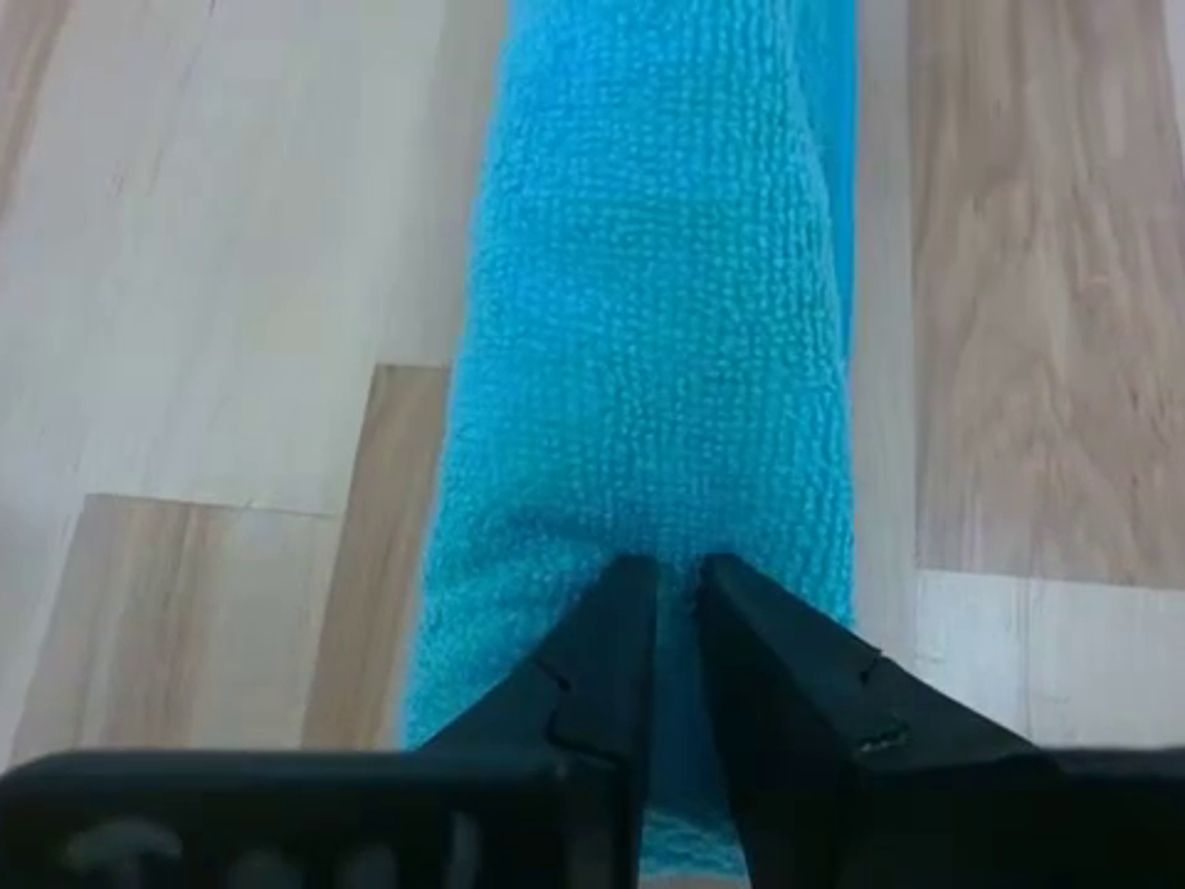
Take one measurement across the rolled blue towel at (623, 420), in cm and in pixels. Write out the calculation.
True size ≈ 5.9 cm
Opposite edges: (452, 397), (848, 450)
Apparent size = √((848 − 452)² + (450 − 397)²) = 400 px
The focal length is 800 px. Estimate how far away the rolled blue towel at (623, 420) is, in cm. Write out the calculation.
Distance from the camera = focal length × true size / apparent size = 800 × 5.9 / 400 = 11.8 cm
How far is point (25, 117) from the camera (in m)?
0.150
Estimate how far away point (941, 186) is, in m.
0.141
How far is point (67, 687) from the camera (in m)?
0.118
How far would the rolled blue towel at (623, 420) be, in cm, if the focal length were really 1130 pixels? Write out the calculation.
Distance from the camera = focal length × true size / apparent size = 1130 × 5.9 / 400 = 16.7 cm
